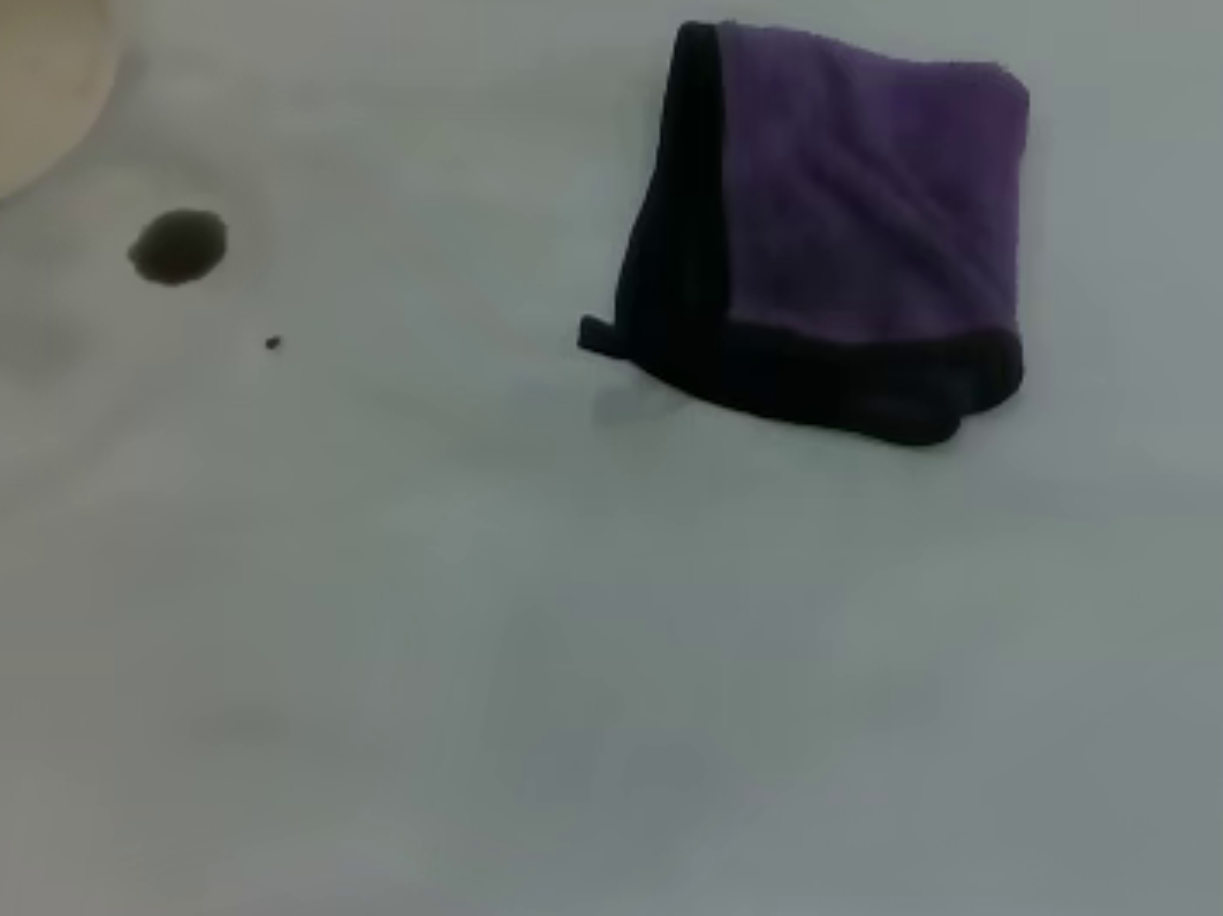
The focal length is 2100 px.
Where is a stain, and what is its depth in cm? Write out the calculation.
Pixel: (181, 243)
Edge pixels: (133, 247), (226, 247)
Apparent span = 226 - 133 = 93 px
Actual span ≈ 2.6 cm
Depth = focal length · actual span / apparent span = 2100 · 2.6 / 93 = 58.7 cm
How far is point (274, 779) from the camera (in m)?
0.512
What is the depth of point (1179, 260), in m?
0.596
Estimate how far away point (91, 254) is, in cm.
59.5
